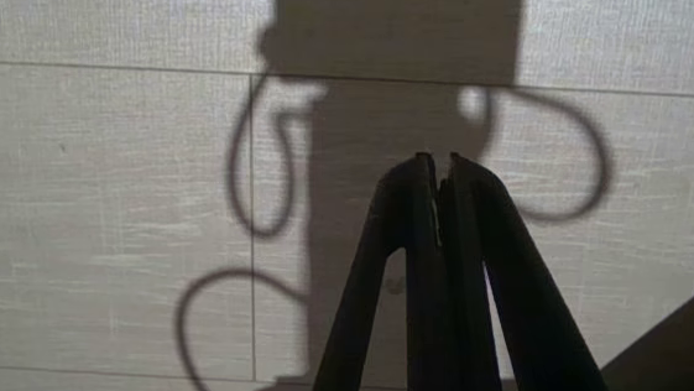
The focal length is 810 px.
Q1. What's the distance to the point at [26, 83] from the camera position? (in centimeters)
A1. around 44.9 centimetres

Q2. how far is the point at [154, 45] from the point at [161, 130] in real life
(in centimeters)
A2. around 4.8 centimetres

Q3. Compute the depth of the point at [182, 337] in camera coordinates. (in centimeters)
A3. around 50.1 centimetres

